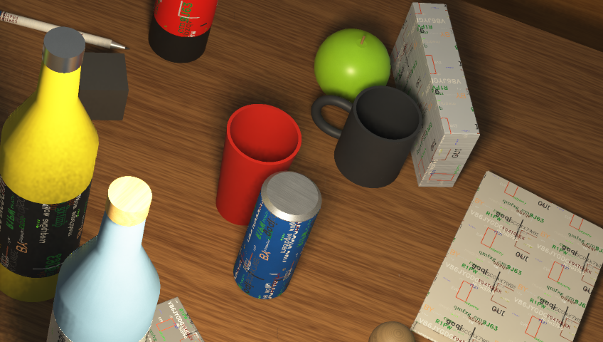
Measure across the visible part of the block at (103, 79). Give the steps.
Actual size ≈ 6.4 cm
Edges: (102, 120), (104, 53)
Size in the image = √((104 - 102)² + (120 - 53)²) = 67 px
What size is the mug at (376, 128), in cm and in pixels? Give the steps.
Actual size ≈ 9.4 cm
Edges: (334, 151), (418, 107)
Size in the image = √((418 - 334)² + (151 - 107)²) = 95 px
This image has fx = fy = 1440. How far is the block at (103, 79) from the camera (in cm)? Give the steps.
Distance from the camera = focal length · actual size / size in the image = 1440 · 6.4 / 67 = 137.6 cm
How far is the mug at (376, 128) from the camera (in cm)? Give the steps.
Distance from the camera = focal length · actual size / size in the image = 1440 · 9.4 / 95 = 142.5 cm
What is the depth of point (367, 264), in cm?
136.5
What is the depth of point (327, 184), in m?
1.411
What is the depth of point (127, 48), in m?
1.449
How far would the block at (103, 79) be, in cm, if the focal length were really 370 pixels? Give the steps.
Distance from the camera = focal length · actual size / size in the image = 370 · 6.4 / 67 = 35.3 cm
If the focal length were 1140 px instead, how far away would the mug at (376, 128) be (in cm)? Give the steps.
Distance from the camera = focal length · actual size / size in the image = 1140 · 9.4 / 95 = 112.8 cm
